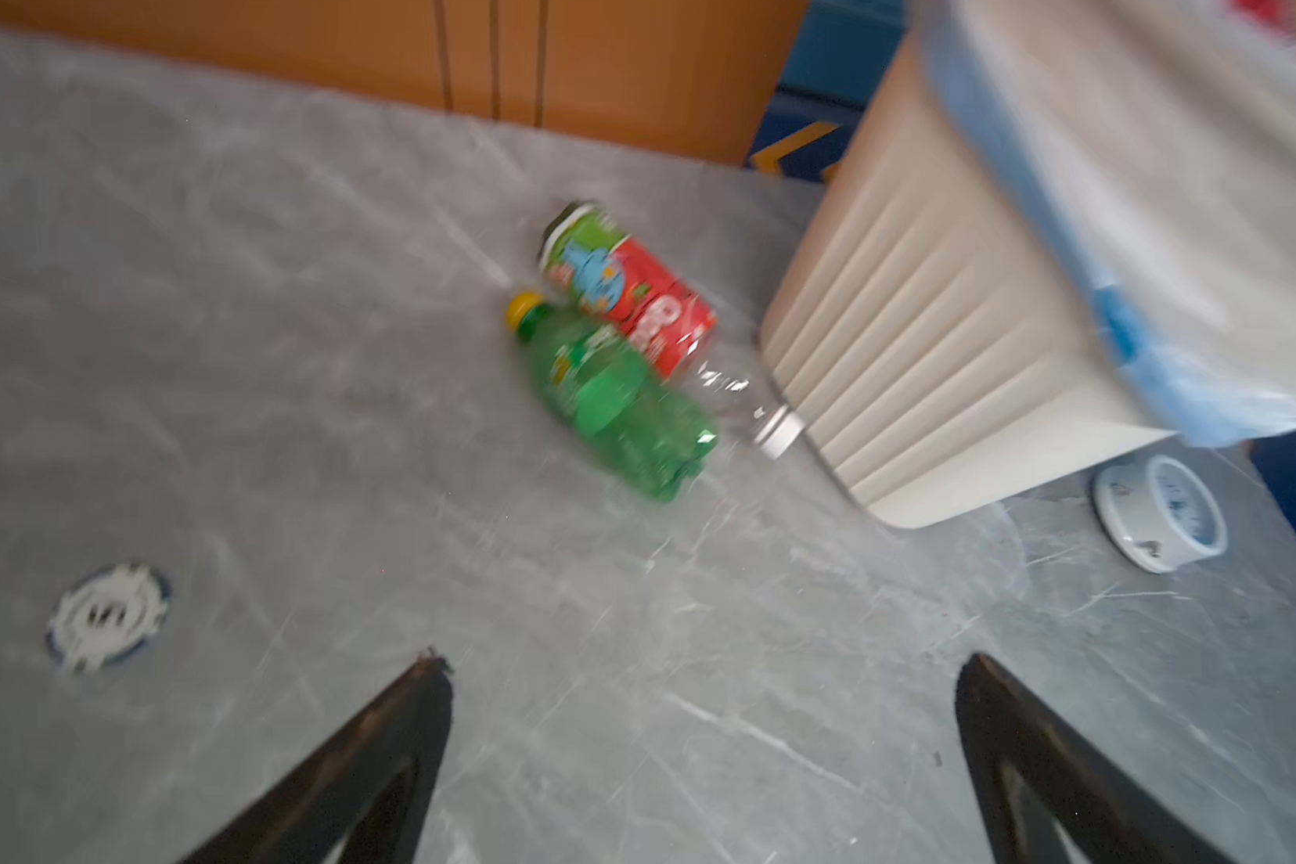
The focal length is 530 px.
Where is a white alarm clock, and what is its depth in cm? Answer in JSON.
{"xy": [1155, 502], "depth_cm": 41.6}
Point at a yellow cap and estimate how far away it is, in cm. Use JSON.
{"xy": [529, 300], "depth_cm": 34.6}
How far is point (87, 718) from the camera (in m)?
0.22
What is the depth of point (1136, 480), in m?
0.43
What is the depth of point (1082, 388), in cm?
21.7
